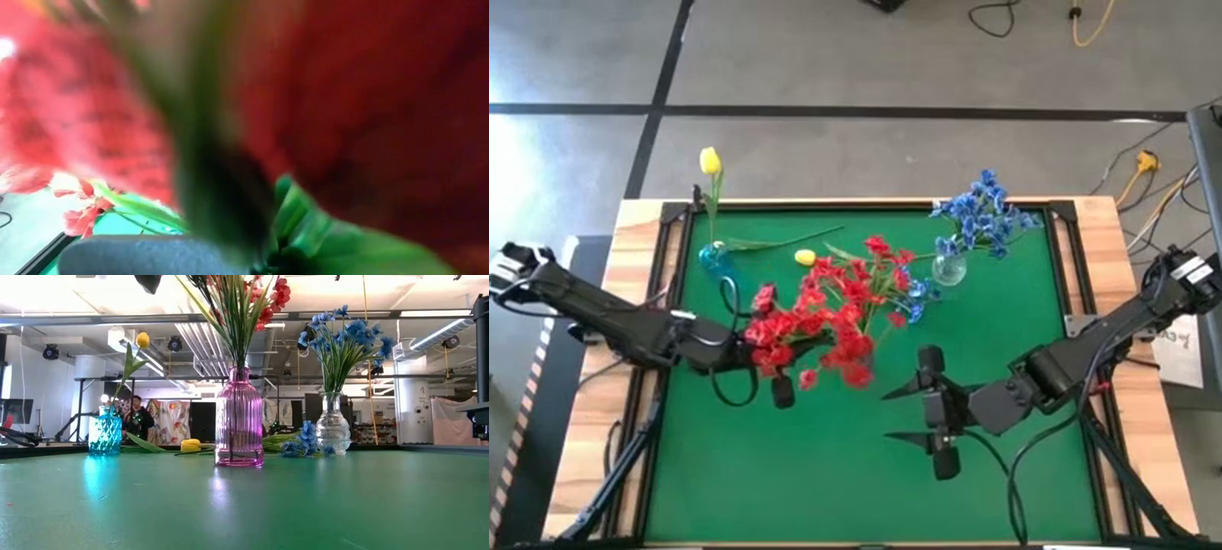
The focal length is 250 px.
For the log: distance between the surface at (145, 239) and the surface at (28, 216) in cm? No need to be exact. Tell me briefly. Looks like 242 centimeters.
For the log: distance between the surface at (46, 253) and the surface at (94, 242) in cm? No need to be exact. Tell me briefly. Looks like 54 centimeters.
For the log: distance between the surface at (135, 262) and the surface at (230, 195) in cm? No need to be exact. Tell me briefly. Looks like 4 centimeters.
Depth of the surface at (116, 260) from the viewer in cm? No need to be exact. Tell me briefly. 4 centimeters from the camera.
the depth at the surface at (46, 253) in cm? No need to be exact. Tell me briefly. About 42 centimeters from the camera.
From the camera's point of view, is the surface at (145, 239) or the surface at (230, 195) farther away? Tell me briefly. Probably the surface at (230, 195).
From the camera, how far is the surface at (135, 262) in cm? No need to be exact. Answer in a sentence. That's 4 centimeters.
